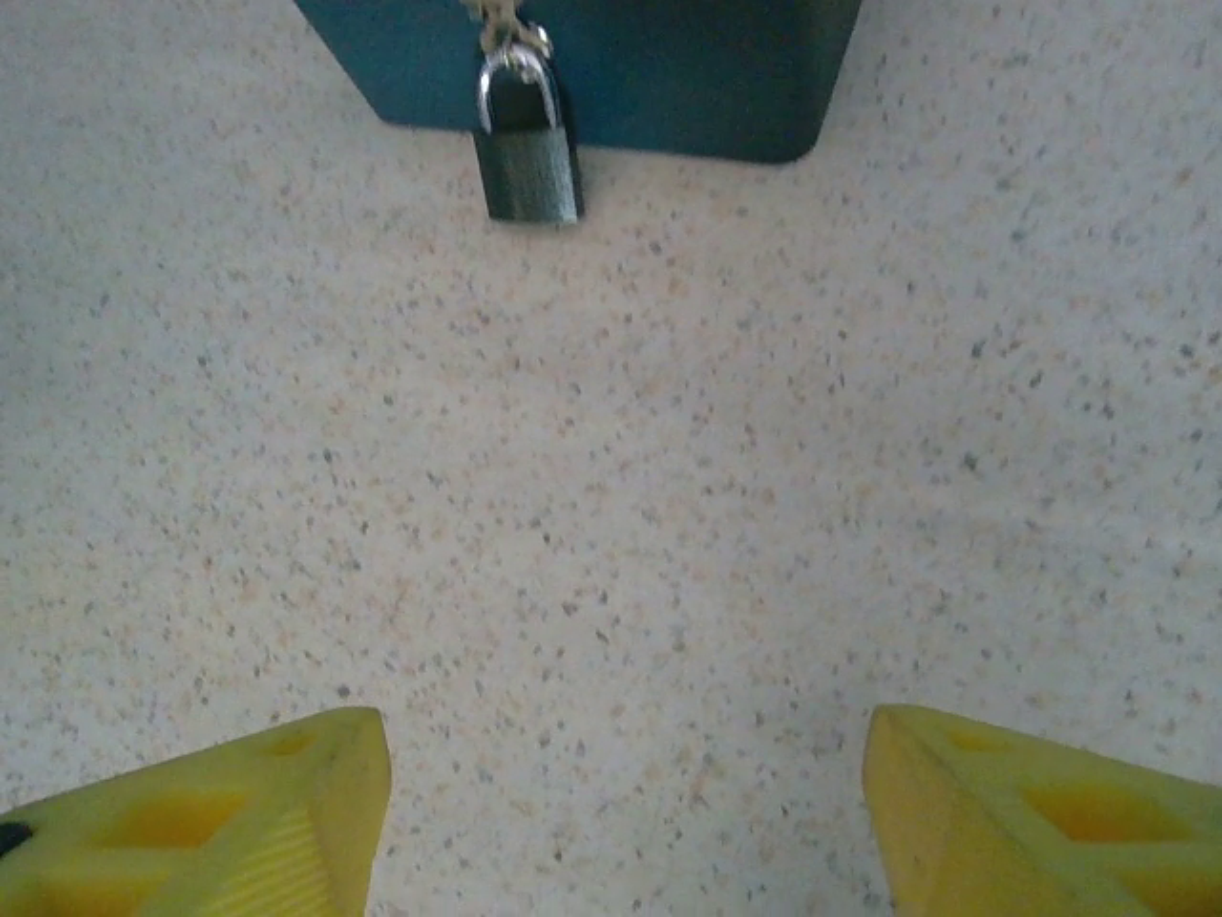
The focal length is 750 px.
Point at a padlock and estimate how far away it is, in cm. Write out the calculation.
Pixel: (524, 144)
Opposite edges: (476, 144), (564, 127)
Span in pixels = sqrt((564 - 476)^2 + (144 - 127)^2) = 90 px
Actual span: about 2.9 cm
Depth = focal length * actual span / span in pixels = 750 * 2.9 / 90 = 24.2 cm
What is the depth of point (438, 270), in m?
0.253
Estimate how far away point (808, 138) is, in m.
0.224
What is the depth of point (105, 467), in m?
0.264
